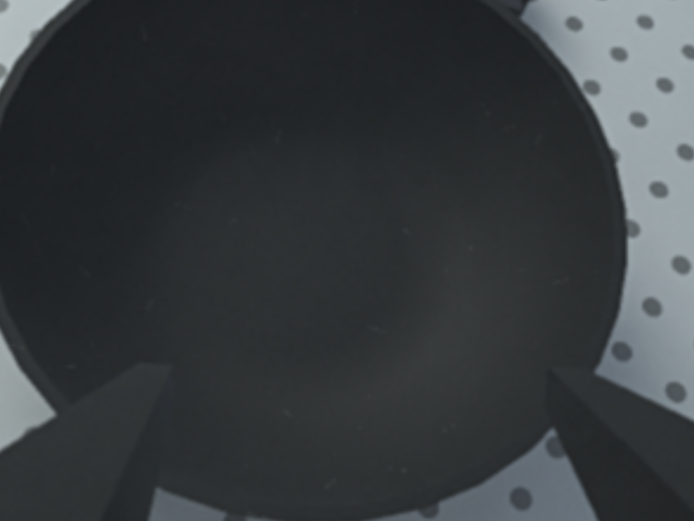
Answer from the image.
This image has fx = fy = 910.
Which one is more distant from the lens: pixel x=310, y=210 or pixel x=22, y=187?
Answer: Pixel x=310, y=210.
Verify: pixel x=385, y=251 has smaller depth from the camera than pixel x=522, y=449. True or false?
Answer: False.
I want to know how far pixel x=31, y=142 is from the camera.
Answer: 19.5 cm.
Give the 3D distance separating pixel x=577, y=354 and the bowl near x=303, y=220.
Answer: 7.3 cm.
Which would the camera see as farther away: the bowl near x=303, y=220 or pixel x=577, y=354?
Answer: The bowl near x=303, y=220.
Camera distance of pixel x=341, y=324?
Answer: 21.6 cm.
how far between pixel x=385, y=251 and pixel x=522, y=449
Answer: 6.5 cm.
